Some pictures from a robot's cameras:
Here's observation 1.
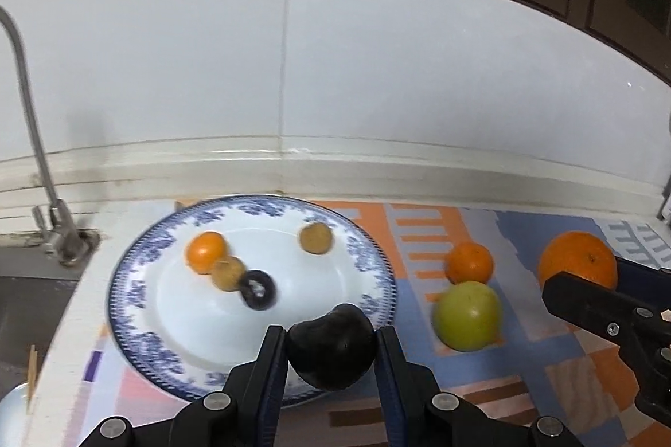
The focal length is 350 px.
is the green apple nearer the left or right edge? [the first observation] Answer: Right.
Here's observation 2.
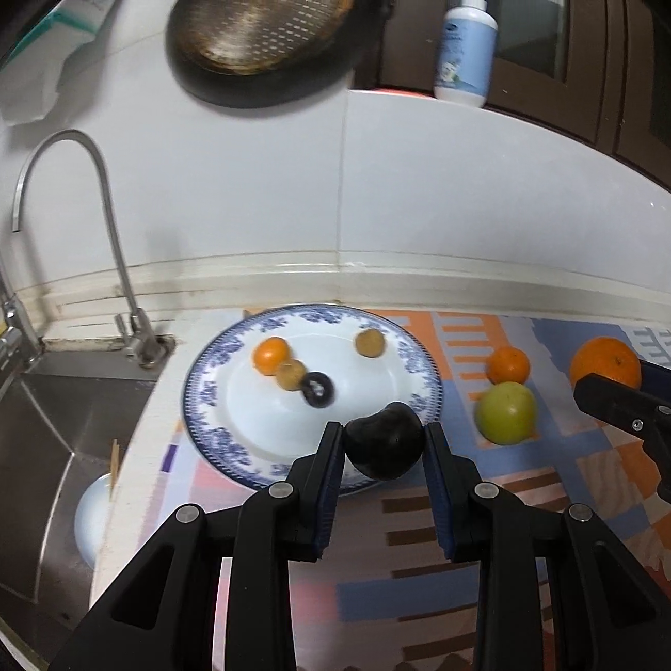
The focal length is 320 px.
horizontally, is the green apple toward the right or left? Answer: Right.
